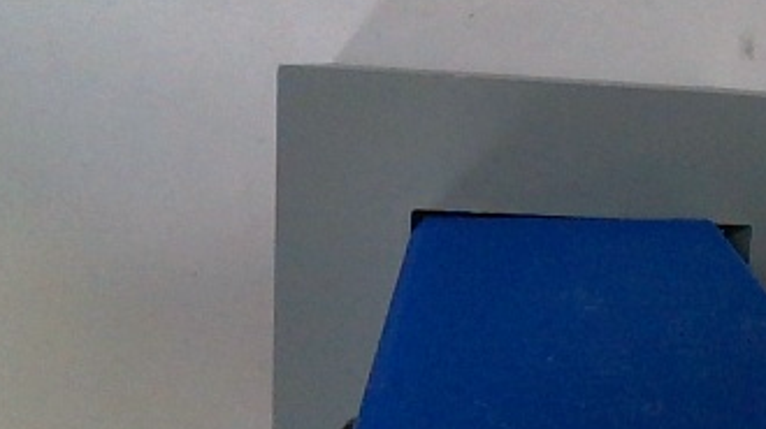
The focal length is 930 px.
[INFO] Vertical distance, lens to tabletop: 8 inches
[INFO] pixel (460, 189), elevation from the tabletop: 3 inches
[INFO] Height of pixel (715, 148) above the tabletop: 3 inches
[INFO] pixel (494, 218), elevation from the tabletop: 3 inches
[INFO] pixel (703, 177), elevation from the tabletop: 3 inches
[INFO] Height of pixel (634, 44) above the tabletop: 0 inches
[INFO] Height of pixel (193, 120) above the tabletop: 0 inches
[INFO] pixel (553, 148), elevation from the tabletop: 3 inches
